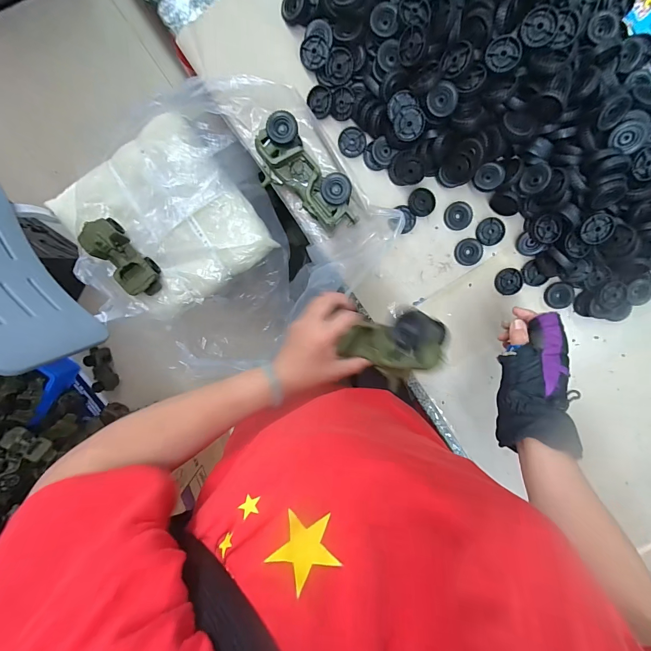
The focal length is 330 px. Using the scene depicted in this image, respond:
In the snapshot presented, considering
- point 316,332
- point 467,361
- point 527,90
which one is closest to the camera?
point 316,332

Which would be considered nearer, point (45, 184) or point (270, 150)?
point (270, 150)

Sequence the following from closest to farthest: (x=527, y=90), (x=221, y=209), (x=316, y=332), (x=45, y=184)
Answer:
1. (x=316, y=332)
2. (x=527, y=90)
3. (x=221, y=209)
4. (x=45, y=184)

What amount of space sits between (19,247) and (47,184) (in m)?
1.166

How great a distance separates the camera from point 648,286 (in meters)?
0.523

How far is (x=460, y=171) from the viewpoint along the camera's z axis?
0.487 meters

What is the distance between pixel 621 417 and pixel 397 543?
2.110ft

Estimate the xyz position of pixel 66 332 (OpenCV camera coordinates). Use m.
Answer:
(-0.482, 0.013, 0.606)

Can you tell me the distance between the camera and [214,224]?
2.533 feet

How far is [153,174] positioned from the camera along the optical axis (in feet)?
2.440

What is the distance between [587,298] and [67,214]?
1065mm

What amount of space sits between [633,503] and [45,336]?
1.127m

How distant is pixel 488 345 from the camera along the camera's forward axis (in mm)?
569

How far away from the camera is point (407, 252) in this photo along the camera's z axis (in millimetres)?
555

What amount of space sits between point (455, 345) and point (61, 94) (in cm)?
188.8

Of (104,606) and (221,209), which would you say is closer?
(104,606)

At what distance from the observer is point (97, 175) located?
2.431 feet

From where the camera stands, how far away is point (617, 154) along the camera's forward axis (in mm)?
449

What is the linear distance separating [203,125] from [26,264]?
0.448 m

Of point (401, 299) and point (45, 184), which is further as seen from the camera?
point (45, 184)

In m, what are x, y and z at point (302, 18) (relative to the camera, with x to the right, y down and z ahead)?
(-0.034, -0.467, 0.494)

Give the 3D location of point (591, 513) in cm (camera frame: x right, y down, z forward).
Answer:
(27.2, 19.3, 33.3)

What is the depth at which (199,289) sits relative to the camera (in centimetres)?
80.3
